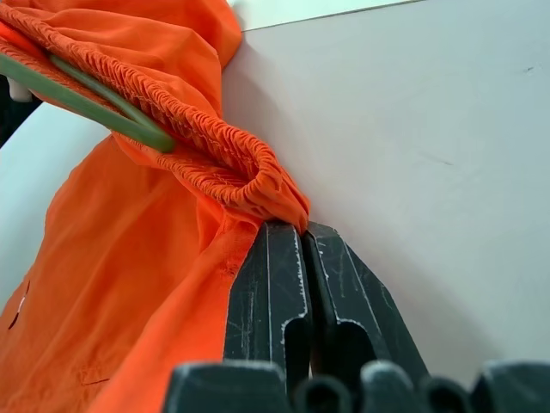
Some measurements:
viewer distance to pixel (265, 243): 7 cm
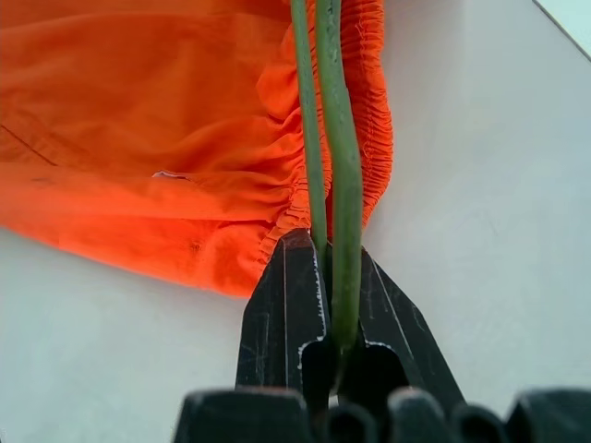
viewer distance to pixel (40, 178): 16 cm
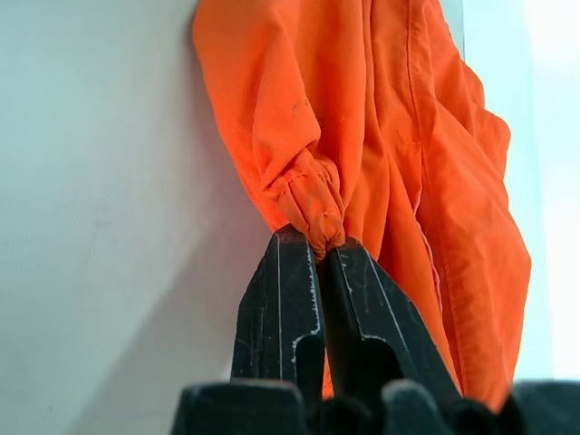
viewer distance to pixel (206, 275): 12 cm
